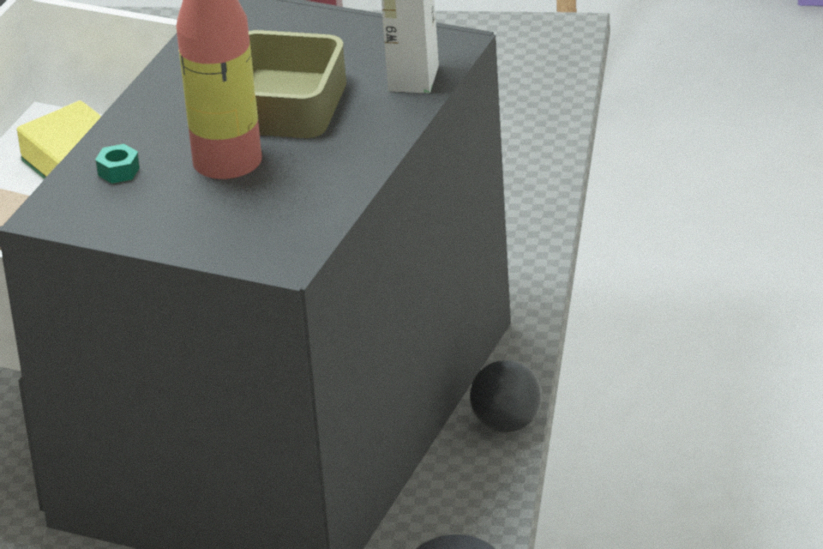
- nearer to lens (the point at column 572, row 334 / the ball at column 506, row 395): the ball at column 506, row 395
- Distance (the nut at column 117, row 164, the ball at column 506, row 395): 0.43 metres
- distant one of the nut at column 117, row 164, the point at column 518, row 233: the point at column 518, row 233
- camera-to-tray at column 296, row 81 distance: 2.80 metres
- the point at column 255, row 29 depth from viewpoint: 2.88 metres
- the point at column 596, row 236 vs the point at column 136, row 352 farther: the point at column 596, row 236
- the point at column 187, row 352 camera range: 2.63 metres
